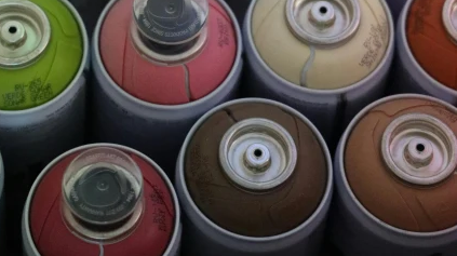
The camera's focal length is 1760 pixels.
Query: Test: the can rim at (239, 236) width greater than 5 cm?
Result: Yes.
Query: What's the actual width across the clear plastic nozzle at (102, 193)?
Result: Around 3.4 cm.
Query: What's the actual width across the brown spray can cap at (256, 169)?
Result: Around 6.2 cm.
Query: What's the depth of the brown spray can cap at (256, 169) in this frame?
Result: Around 74.9 cm.
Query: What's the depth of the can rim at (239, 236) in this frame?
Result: Around 74.0 cm.
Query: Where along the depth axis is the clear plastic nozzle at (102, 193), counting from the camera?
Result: Around 72.8 cm.
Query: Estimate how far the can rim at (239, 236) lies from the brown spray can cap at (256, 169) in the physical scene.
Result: Around 2.9 cm.
